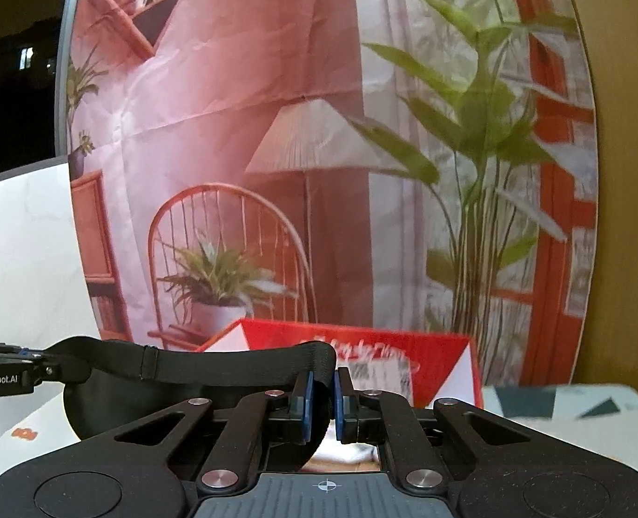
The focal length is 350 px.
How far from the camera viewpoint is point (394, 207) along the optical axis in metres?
0.565

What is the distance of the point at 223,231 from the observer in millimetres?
683

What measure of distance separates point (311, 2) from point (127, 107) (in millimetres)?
496

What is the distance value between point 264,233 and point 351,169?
0.670 feet

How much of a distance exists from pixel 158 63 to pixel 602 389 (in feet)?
3.585

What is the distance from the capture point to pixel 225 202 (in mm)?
667

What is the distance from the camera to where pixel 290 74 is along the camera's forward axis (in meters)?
0.563

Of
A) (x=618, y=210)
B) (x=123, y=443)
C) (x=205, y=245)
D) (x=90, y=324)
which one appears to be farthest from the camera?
(x=90, y=324)

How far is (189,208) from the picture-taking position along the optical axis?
699mm

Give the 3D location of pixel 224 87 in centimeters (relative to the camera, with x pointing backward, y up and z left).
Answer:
(-60.9, 34.3, 18.5)

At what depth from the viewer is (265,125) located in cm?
60.2

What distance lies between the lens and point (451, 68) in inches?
18.68

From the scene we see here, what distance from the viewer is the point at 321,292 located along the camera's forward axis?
645mm

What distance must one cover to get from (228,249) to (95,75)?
67.2 centimetres

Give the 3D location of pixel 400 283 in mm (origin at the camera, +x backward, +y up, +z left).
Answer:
(-594, -42, -142)

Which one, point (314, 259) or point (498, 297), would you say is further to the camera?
point (314, 259)

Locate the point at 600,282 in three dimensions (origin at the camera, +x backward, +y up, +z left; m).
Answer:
(-0.451, -0.027, -0.483)

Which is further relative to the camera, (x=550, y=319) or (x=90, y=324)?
(x=90, y=324)

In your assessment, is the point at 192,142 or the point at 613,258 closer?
the point at 613,258

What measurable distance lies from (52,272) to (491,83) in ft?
4.487

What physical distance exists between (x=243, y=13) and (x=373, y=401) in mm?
728

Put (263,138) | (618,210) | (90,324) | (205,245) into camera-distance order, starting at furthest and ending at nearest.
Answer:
1. (90,324)
2. (205,245)
3. (263,138)
4. (618,210)

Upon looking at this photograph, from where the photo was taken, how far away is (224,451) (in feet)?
0.201
